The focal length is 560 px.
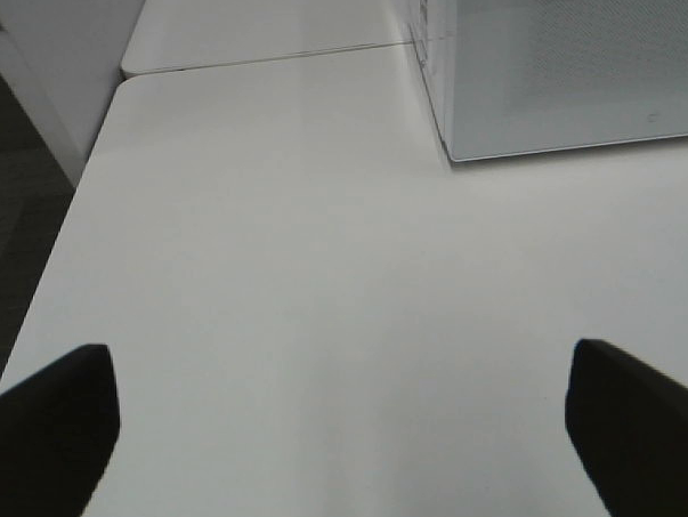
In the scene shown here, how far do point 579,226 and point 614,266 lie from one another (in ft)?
0.154

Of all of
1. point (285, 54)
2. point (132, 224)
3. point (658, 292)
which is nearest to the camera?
point (658, 292)

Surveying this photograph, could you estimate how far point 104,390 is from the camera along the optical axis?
0.116 m

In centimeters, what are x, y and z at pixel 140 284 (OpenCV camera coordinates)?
(-17.8, 2.3, 49.7)

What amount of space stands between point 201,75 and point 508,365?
0.529 meters

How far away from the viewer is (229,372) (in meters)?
0.428

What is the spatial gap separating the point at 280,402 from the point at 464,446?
0.130m

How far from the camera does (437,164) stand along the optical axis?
1.807ft

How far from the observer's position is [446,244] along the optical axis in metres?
0.484

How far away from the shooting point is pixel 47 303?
49.6cm

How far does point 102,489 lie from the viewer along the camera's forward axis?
381 millimetres

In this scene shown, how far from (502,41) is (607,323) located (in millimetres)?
226

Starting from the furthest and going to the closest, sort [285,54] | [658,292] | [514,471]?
[285,54] → [658,292] → [514,471]

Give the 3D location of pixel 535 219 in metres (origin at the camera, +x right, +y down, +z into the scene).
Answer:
(0.166, -0.034, 0.489)

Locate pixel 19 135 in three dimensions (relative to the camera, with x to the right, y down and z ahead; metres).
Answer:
(-1.232, -0.470, 2.144)

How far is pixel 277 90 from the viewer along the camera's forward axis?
670 millimetres

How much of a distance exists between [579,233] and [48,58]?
54.4 centimetres

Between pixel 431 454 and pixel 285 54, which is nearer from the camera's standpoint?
pixel 431 454

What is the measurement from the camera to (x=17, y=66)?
0.543 metres

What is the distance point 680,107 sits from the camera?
496 millimetres

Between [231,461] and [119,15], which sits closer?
[231,461]

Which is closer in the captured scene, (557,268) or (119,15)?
(557,268)

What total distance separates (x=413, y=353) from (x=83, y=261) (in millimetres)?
316
